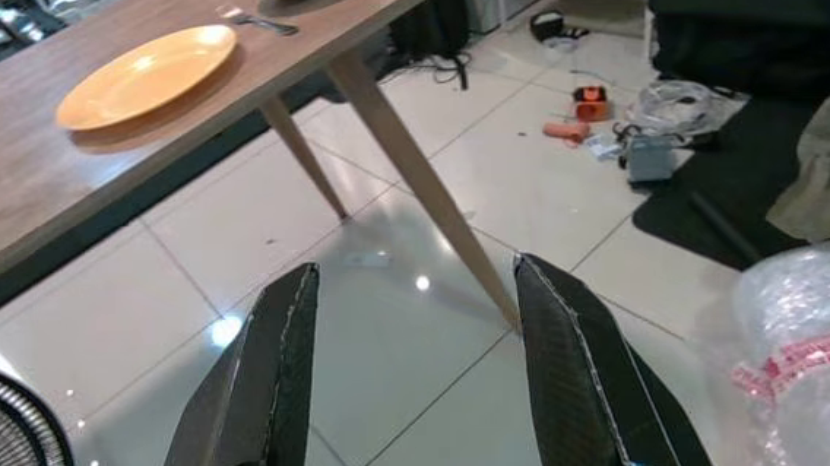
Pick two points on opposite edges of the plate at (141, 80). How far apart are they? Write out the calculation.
Actual span ~ 20.5 cm
Opposite edges: (57, 122), (235, 34)
Span in pixels = sqrt((235 - 57)**2 + (122 - 34)**2) = 199 px
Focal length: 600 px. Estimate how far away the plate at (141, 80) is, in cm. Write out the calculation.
Depth = focal length * actual span / span in pixels = 600 * 20.5 / 199 = 61.8 cm
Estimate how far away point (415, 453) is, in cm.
95.1
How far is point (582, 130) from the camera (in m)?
1.424
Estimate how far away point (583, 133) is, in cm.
142.1
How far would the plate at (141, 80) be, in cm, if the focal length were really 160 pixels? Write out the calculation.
Depth = focal length * actual span / span in pixels = 160 * 20.5 / 199 = 16.5 cm
